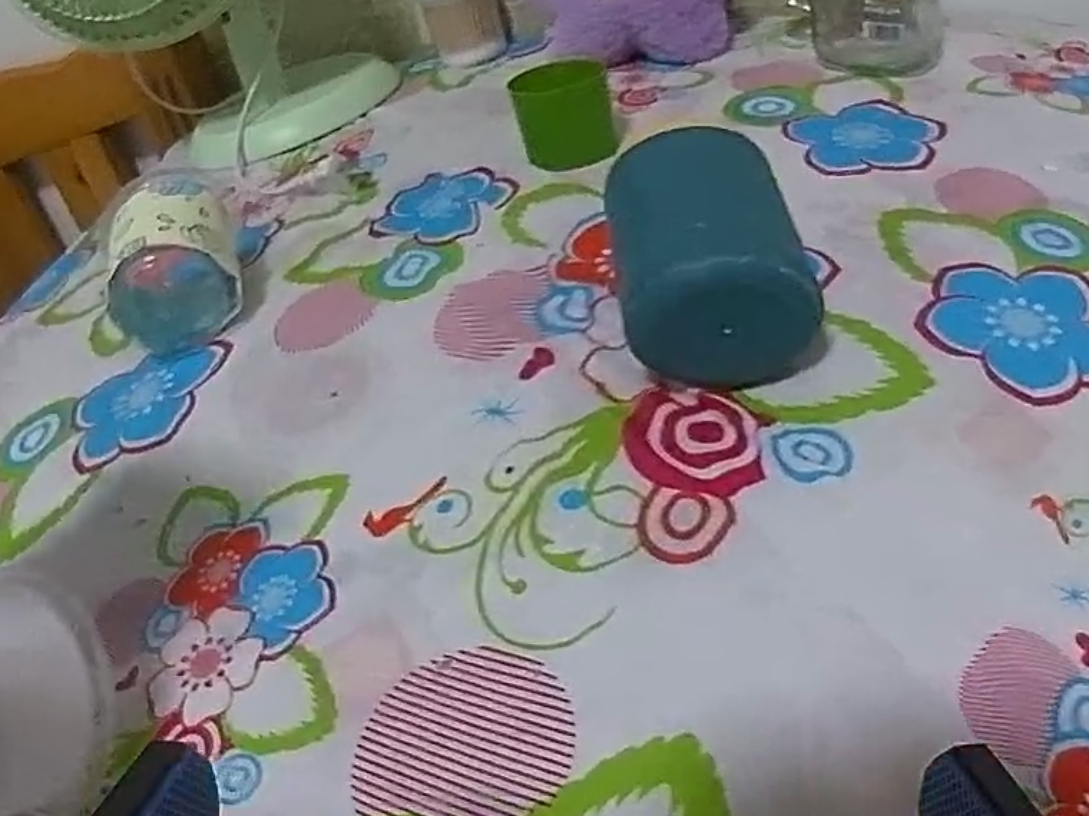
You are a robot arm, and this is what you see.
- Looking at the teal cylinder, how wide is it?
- approx. 0.061 metres
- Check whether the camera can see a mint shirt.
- no
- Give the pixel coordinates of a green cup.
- column 563, row 113
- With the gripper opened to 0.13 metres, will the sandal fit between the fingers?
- not in this picture
